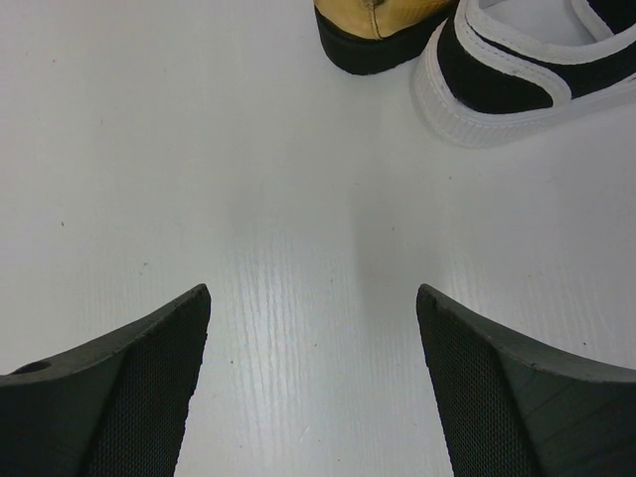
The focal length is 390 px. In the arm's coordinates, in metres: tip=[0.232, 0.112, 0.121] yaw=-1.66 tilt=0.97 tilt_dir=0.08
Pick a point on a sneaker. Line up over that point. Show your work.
Sneaker: pixel (513, 69)
Where the gripper would land: (351, 284)
Offset right in the image ~ 0.086 m
Offset up in the image ~ 0.100 m
Image right, in the arm's axes = (cos(yaw), sin(yaw)) = (cos(-1.66), sin(-1.66)) = (-0.089, -0.996)
Image up, in the arm's axes = (-sin(yaw), cos(yaw)) = (0.996, -0.089)
Move = offset right * image right + offset up * image up = 0.086 * (-0.089, -0.996) + 0.100 * (0.996, -0.089) = (0.092, -0.095) m
New position = tip + move = (0.232, 0.112) + (0.092, -0.095) = (0.324, 0.017) m
Distance to move = sqrt(0.092**2 + (-0.095)**2) = 0.132 m
Lined up before moving (within 0.02 m)? 0.132 >= 0.02, so no
